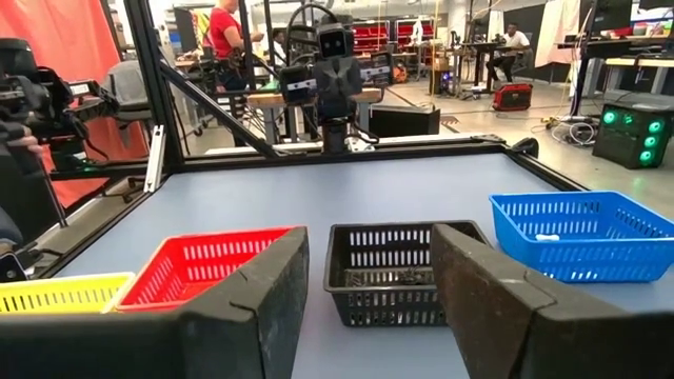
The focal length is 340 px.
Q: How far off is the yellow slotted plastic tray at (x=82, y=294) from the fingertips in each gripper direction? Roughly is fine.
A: 240 millimetres to the left / 140 millimetres down / 158 millimetres forward
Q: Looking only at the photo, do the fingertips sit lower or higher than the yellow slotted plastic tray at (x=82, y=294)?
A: higher
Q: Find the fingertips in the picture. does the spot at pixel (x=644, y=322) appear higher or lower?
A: lower
